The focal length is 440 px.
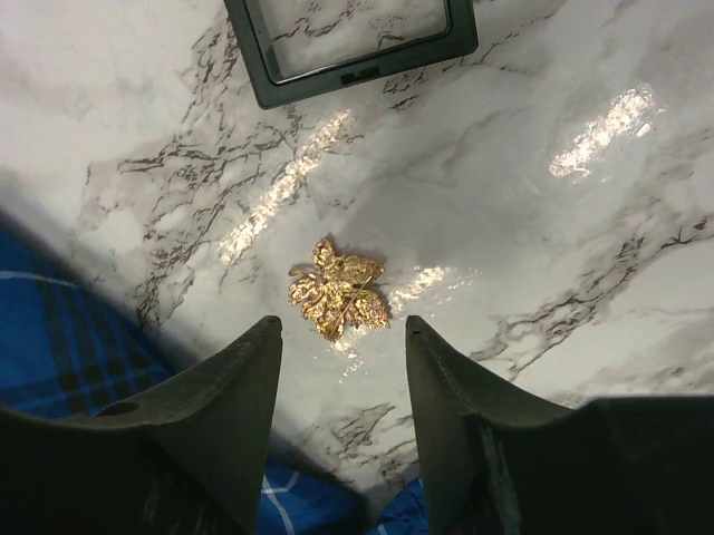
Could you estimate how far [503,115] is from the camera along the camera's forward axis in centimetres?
13.8

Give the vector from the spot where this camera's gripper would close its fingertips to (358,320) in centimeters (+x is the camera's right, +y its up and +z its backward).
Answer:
(0.6, -0.1, -3.4)

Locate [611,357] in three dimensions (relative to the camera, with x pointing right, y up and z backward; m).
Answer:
(0.099, -0.034, -0.171)

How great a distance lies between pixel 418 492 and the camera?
0.666 feet

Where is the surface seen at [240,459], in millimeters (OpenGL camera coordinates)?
(-27, -42, -96)

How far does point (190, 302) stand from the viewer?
0.20 metres

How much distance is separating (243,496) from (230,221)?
0.11 meters

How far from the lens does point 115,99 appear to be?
15.9 centimetres

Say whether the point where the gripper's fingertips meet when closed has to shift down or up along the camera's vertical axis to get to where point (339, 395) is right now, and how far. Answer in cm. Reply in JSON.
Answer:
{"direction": "down", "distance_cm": 4.0}

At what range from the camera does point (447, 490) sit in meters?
0.08

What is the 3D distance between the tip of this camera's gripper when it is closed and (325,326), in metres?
0.04

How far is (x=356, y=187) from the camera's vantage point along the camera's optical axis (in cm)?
15.8

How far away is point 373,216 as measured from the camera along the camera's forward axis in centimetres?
16.2

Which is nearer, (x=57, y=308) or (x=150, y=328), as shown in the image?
(x=57, y=308)

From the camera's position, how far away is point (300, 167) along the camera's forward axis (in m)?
0.16

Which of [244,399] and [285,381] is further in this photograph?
[285,381]

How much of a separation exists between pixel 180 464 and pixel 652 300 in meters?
0.16

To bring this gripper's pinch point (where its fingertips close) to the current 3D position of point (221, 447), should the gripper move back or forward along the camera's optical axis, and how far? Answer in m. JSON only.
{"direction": "back", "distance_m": 0.065}

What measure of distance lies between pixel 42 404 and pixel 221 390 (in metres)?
0.14

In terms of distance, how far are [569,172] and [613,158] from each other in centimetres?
1.3

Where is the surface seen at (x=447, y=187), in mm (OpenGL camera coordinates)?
(30, 28, -152)

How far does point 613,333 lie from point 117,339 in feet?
0.66

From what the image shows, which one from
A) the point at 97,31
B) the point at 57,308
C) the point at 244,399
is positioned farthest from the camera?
the point at 57,308

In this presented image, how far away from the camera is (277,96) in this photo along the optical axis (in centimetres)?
13.8

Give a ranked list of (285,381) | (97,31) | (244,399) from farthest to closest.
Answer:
(285,381) → (97,31) → (244,399)

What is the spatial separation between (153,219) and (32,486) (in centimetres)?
15.5
